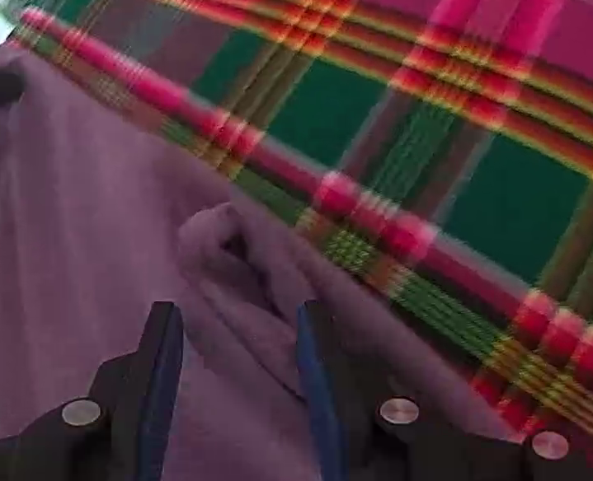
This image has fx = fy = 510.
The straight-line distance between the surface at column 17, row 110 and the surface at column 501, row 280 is 24 centimeters.
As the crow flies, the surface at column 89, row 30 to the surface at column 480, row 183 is 24 centimeters.
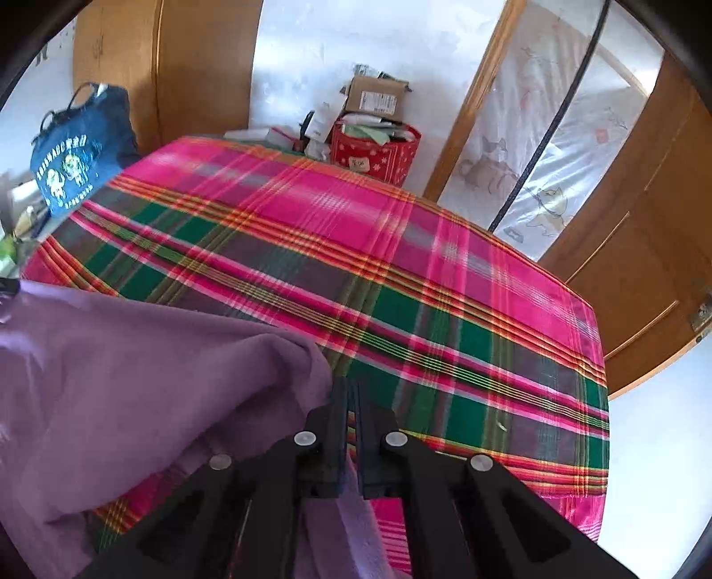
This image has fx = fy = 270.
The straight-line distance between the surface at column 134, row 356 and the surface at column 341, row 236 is 20 centimeters.
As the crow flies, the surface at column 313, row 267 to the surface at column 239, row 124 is 126 centimeters.
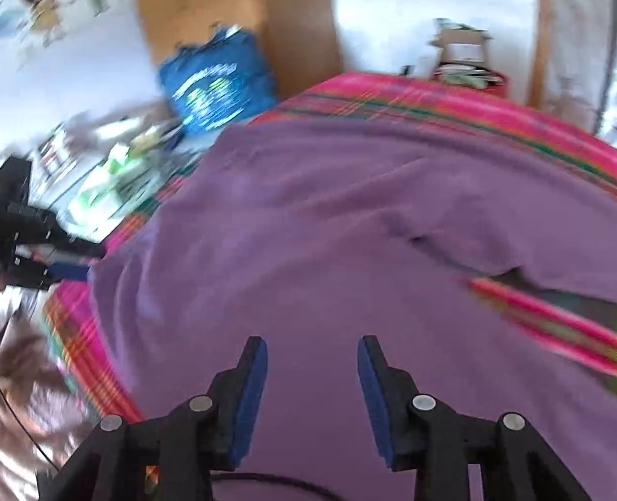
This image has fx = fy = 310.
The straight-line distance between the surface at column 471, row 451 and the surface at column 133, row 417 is 21 centimeters.
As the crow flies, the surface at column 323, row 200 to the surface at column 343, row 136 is 13 centimeters.
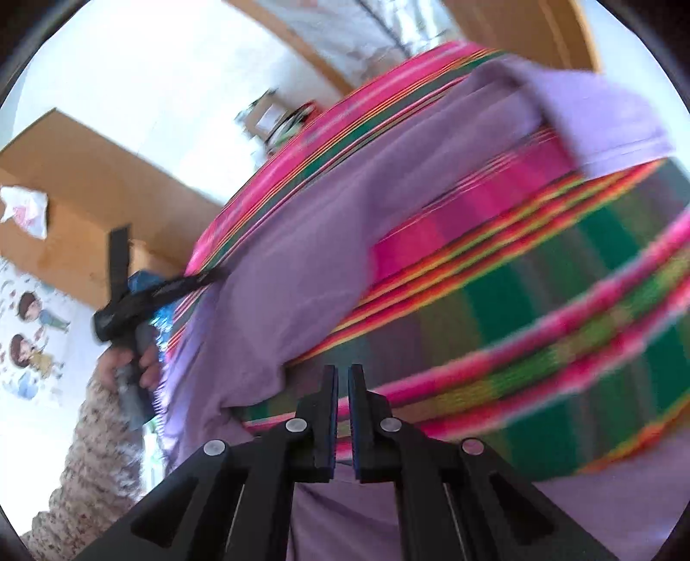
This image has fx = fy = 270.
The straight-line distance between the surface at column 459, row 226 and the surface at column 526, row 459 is 13 centimeters.
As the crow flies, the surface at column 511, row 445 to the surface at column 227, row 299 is 29 centimeters.
